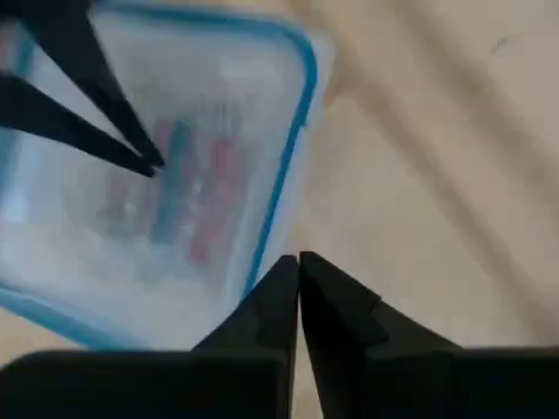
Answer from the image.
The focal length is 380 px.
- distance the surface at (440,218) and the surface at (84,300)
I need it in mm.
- 241mm
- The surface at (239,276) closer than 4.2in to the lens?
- no
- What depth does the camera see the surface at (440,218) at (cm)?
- 21.0cm
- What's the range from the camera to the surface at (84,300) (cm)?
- 26.3cm
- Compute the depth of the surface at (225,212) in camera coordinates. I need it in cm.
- 24.2cm
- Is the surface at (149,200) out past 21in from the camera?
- no
